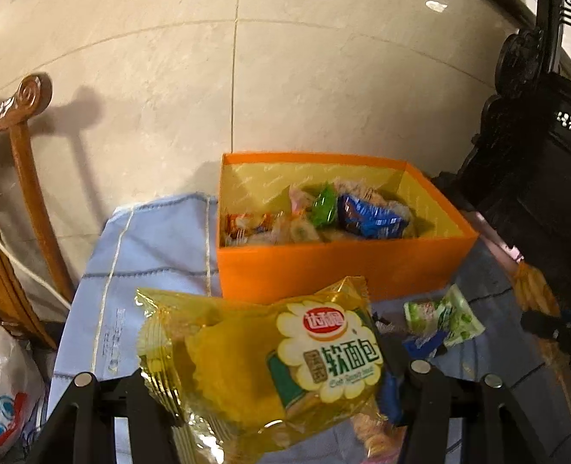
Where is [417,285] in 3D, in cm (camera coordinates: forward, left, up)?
(32.9, -18.4, -7.3)

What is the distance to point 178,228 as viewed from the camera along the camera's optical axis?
40.6 cm

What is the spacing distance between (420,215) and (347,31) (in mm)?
334

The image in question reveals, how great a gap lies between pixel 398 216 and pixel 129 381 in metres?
0.344

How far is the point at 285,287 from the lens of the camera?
27.6cm

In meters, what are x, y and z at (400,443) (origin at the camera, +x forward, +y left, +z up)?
(0.175, -0.112, -0.203)

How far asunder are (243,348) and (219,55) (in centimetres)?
40.4

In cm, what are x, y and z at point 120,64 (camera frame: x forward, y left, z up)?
(29.2, 25.8, 26.9)

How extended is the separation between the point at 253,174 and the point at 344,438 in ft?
1.250

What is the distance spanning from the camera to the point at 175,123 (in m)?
0.382

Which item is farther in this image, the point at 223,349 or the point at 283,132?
the point at 283,132

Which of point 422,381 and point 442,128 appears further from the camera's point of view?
point 442,128

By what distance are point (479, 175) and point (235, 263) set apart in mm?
498

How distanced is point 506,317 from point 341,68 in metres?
0.499

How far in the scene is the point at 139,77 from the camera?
0.316m

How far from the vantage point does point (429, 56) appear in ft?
1.132

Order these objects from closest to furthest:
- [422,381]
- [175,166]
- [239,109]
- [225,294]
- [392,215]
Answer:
[422,381] → [225,294] → [392,215] → [239,109] → [175,166]

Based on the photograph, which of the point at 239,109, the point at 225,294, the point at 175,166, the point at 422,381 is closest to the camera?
the point at 422,381

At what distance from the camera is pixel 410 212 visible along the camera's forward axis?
1.375 ft

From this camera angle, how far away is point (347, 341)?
0.074 m

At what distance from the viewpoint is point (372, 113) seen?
1.370 feet

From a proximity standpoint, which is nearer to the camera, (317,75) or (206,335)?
(206,335)

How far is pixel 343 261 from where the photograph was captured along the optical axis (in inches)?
10.27
